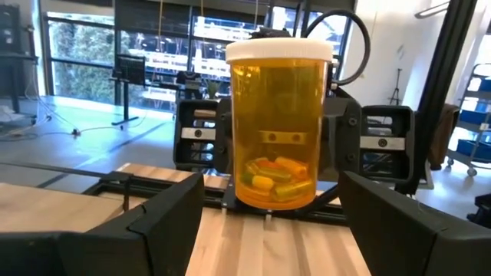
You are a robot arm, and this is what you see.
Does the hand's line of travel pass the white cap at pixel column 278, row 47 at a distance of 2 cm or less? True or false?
false
